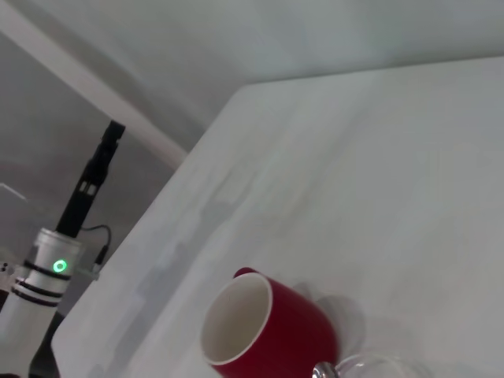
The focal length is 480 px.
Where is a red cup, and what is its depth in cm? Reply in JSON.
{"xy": [268, 331], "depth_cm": 33.2}
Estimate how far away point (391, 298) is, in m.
0.38
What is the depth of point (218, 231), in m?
0.63
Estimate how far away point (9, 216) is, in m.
1.64
